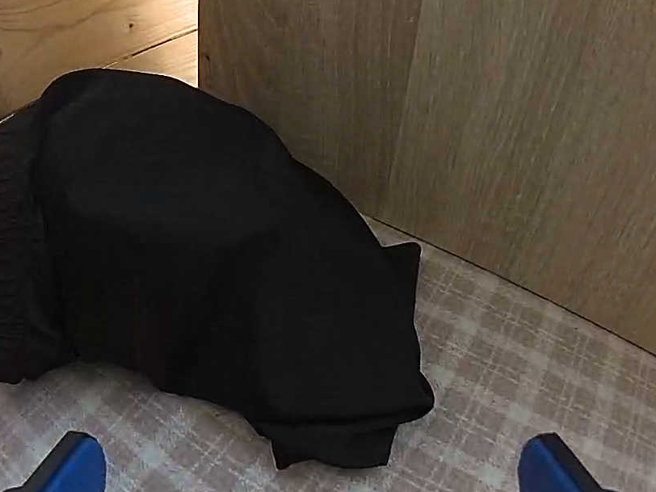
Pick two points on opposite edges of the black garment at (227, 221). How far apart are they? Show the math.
True size ≈ 14.5 cm
Endpoints: (177, 392), (258, 119)
Size in pixels = √((258 - 177)² + (392 - 119)²) = 285 px
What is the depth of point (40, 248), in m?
0.212
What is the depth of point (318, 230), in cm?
23.2
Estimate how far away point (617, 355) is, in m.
0.257
